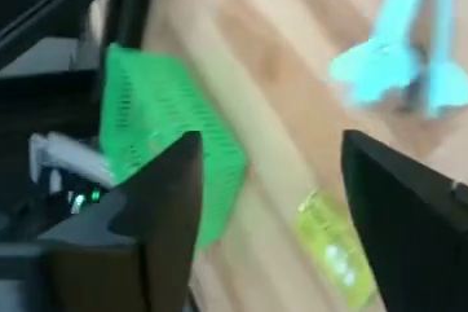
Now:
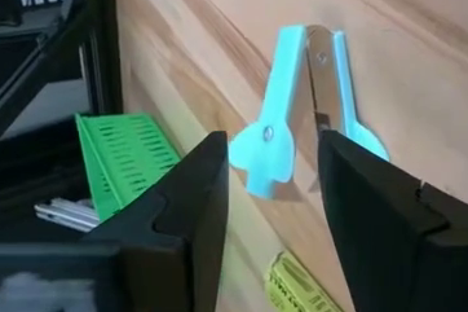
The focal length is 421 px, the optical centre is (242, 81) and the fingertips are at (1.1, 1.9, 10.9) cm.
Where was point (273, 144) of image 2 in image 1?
[388, 60]
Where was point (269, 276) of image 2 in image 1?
[305, 207]
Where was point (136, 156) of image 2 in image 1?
[163, 94]
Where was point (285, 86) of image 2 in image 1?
[403, 12]
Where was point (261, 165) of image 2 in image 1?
[373, 77]
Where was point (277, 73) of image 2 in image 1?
[396, 3]
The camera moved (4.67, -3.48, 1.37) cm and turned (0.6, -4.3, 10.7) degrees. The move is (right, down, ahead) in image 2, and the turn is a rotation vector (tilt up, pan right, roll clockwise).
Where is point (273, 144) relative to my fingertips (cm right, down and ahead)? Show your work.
Match in image 1: (388, 60)
Lens distortion: small
With the camera's turn undone = (388, 60) rotated by (-0.6, 4.3, -10.7) degrees = (418, 33)
Disparity in x = 418 − 273 = 145 px
Pixels from centre = 418 − 242 = 176 px
Depth = (focal length × move right − pixels from centre × move ahead) / disparity = (421 × 4.67 − 176 × 1.37) / 145 = (1966.07 − 241.12) / 145 = 1724.95 / 145 = 11.9 cm
Right of the camera = (x − centre x) × depth / focal length = (273 − 242) × 11.9 / 421 = 0.9 cm
Down from the camera = (y − centre y) × depth / focal length = (144 − 81) × 11.9 / 421 = 1.8 cm
Offset = (right, down, depth) − fingertips = (0.9, 1.8, 11.9) − (1.1, 1.9, 10.9) = (-0.2, -0.1, 1.0) cm
Between the fingers? maybe
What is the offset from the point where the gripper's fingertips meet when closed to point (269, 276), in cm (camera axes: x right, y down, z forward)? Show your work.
Match in image 1: (305, 207)
Lens distortion: small
With the camera's turn undone = (305, 207) rotated by (-0.6, 4.3, -10.7) degrees = (361, 197)
Disparity in x = 361 − 269 = 92 px
Pixels from centre = 361 − 242 = 119 px
Depth = (focal length × move right − pixels from centre × move ahead) / disparity = (421 × 4.67 − 119 × 1.37) / 92 = (1966.07 − 163.03) / 92 = 1803.04 / 92 = 19.6 cm
Right of the camera = (x − centre x) × depth / focal length = (269 − 242) × 19.6 / 421 = 1.3 cm
Down from the camera = (y − centre y) × depth / focal length = (276 − 81) × 19.6 / 421 = 9.1 cm
Offset = (right, down, depth) − fingertips = (1.3, 9.1, 19.6) − (1.1, 1.9, 10.9) = (0.2, 7.2, 8.7) cm
Between the fingers? no
